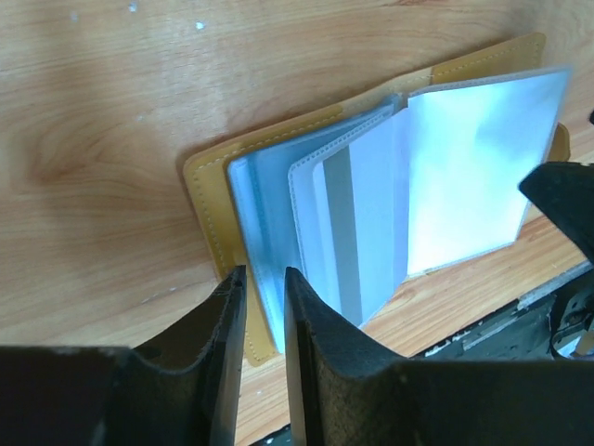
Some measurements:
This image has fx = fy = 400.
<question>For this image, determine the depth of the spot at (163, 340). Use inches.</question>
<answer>Estimated at 3 inches.</answer>
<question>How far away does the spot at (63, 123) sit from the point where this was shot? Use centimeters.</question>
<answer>10 centimeters or so.</answer>
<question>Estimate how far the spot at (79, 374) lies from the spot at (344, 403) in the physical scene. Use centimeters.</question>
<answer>The distance is about 3 centimeters.</answer>
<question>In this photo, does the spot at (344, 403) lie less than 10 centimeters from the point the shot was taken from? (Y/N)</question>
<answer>Y</answer>
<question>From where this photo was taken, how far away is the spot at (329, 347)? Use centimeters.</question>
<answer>Maybe 8 centimeters.</answer>
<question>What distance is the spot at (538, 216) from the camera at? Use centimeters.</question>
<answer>26 centimeters.</answer>
